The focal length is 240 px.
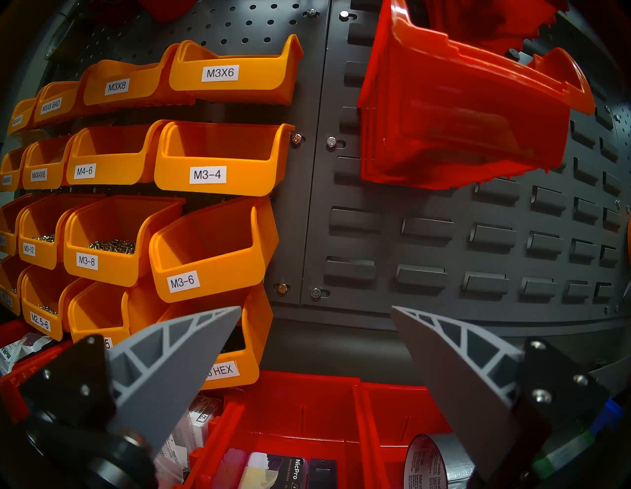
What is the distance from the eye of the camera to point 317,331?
25.0 centimetres

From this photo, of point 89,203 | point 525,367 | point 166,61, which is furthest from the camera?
point 89,203

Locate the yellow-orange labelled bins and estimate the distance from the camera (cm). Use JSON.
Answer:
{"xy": [212, 160], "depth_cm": 16.0}

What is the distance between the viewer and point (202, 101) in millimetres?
237

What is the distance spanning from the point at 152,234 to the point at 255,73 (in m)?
0.15

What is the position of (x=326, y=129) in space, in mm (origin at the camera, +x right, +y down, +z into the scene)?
(12, -116, 233)

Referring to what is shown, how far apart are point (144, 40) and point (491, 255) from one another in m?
0.49

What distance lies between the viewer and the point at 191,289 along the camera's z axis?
16.7cm

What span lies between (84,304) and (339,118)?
12.49 inches

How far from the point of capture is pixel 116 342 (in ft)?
0.56

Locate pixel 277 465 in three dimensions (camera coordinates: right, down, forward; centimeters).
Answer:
(-3.2, 18.5, 17.4)

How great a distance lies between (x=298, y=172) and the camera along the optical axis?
238 millimetres

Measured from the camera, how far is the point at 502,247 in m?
0.23

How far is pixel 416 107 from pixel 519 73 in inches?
1.76

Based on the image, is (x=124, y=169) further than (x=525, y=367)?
Yes

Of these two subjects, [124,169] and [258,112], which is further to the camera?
[258,112]

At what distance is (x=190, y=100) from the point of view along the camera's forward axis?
210 mm

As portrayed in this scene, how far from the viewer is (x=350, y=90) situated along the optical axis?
229 millimetres
